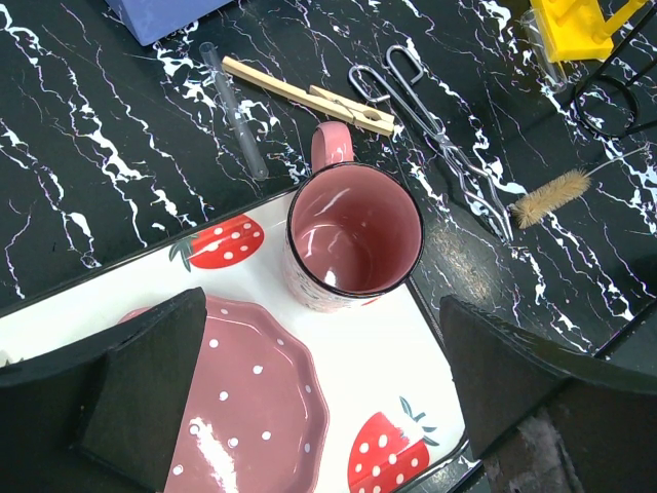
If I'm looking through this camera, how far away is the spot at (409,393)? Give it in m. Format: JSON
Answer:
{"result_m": 0.341}
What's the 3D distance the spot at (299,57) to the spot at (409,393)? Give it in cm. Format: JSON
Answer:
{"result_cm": 34.3}
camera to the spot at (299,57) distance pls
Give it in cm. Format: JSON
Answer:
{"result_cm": 40.9}
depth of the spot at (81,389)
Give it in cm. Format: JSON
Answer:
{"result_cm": 7.2}
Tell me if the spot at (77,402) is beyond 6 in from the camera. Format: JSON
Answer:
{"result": false}
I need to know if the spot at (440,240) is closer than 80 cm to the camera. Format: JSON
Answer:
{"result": true}
